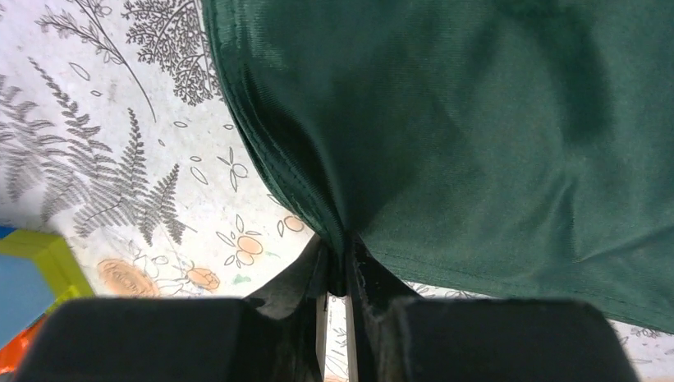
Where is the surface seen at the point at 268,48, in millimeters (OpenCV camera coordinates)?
(-23, -47, 118)

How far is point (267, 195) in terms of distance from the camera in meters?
0.153

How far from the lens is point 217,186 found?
0.156m

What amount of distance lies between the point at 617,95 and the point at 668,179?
0.112 feet

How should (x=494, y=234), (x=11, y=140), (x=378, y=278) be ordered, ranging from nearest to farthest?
(x=378, y=278)
(x=494, y=234)
(x=11, y=140)

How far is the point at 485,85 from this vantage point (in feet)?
0.352

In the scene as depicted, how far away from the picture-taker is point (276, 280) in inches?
3.55

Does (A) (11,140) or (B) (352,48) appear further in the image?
(A) (11,140)

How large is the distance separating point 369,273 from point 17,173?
19.7cm

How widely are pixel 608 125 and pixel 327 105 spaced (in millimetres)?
87

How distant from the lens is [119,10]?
4.84 inches

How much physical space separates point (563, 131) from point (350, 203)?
0.076 meters

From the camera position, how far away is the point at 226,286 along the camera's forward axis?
193mm

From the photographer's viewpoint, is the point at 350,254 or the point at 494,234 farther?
the point at 494,234

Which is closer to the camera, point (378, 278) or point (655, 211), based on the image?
point (378, 278)

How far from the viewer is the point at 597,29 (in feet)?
0.306

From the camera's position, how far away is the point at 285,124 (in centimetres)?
13.0

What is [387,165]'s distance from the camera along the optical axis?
13.0 centimetres

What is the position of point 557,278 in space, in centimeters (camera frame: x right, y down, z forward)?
(8.6, 3.4, 13.7)

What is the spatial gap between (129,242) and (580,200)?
210 mm

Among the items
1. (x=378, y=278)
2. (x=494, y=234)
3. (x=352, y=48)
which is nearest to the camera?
(x=378, y=278)

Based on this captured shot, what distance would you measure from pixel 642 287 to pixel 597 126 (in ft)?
0.231

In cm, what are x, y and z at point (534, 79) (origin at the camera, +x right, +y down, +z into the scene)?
(5.8, -3.3, 10.3)
